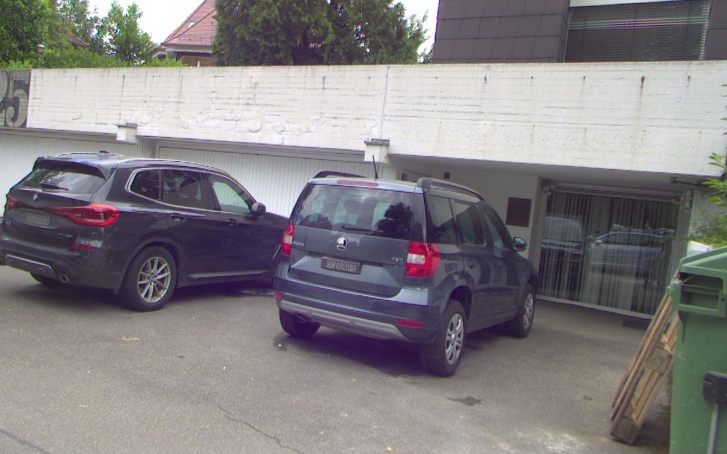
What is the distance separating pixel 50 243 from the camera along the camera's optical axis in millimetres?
5906

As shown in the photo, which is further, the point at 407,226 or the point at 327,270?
the point at 327,270

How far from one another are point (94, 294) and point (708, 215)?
25.1 feet

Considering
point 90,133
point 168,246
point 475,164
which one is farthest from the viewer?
point 90,133

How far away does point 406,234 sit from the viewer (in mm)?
5189

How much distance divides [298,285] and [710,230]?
16.9 feet

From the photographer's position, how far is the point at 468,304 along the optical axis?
5887 mm

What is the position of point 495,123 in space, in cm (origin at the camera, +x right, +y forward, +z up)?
(181, 876, 139)

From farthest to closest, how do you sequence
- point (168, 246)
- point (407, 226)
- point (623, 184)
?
point (623, 184) > point (168, 246) > point (407, 226)

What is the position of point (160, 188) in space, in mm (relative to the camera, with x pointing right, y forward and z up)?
(-2309, 6674, 417)

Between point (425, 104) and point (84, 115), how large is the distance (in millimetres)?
7513

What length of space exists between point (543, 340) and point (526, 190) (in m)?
3.65

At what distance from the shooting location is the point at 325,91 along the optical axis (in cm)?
987

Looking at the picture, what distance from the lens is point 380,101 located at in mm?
9448

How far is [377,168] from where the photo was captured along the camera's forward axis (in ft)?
33.3

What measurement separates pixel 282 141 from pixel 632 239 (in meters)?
6.08

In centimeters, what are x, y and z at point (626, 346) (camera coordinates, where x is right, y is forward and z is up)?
(318, 791, -141)

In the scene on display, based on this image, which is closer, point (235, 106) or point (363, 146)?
point (363, 146)

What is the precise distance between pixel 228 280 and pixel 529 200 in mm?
5545

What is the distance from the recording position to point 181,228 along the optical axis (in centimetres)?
676

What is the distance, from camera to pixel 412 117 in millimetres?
9217

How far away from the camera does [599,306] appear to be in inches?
430
